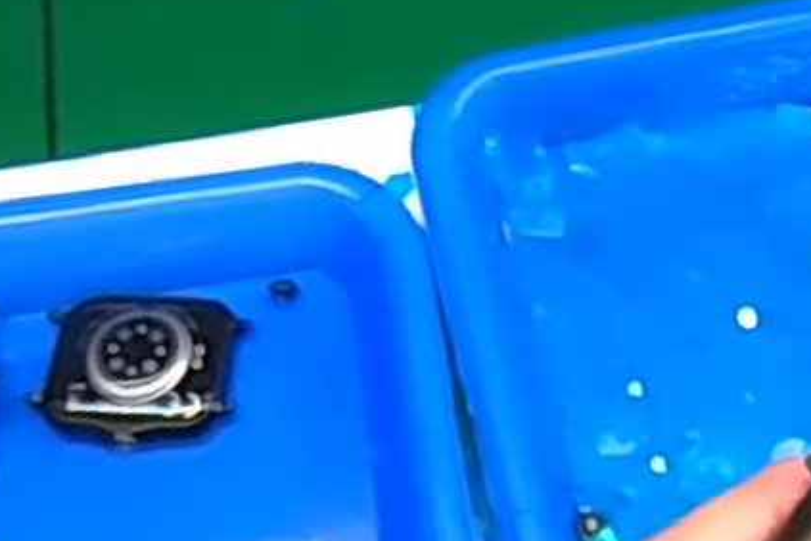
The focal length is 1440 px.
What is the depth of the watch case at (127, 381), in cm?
35.0
